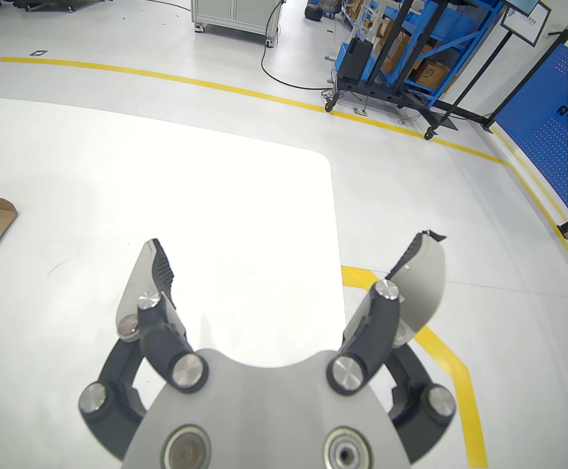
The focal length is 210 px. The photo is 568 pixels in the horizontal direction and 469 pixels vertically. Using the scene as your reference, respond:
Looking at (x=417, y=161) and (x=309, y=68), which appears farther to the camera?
(x=309, y=68)

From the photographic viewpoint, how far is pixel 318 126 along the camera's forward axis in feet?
5.25

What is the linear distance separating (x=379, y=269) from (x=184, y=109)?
1.57 m

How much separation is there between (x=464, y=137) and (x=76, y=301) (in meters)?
3.05

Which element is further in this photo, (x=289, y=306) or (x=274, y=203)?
(x=274, y=203)

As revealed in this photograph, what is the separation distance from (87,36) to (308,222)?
304.1 cm

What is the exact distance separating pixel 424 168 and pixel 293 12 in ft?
13.67

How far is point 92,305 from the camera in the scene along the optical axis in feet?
0.73

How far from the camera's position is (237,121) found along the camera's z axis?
4.801 feet

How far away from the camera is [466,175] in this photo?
163.5 centimetres

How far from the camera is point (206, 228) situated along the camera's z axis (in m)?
0.29

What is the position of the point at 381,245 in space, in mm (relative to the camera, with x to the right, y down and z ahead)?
(571, 99, 1084)

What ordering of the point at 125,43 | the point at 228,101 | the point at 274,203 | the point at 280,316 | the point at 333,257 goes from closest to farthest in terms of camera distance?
the point at 280,316 < the point at 333,257 < the point at 274,203 < the point at 228,101 < the point at 125,43

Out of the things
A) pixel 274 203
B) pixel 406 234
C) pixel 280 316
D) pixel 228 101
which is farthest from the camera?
pixel 228 101

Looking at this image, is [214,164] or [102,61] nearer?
[214,164]

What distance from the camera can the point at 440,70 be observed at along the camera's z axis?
1.98 metres

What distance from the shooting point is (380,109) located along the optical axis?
1979mm

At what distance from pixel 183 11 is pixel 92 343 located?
4.05 metres

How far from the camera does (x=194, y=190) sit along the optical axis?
0.32m

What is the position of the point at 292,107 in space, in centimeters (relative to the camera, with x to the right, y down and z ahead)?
(16.0, -96.1, 168.9)

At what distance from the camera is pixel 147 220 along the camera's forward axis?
0.28m

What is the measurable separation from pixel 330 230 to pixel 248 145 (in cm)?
22.0

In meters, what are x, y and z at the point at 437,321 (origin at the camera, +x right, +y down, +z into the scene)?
(0.769, 0.440, 0.925)
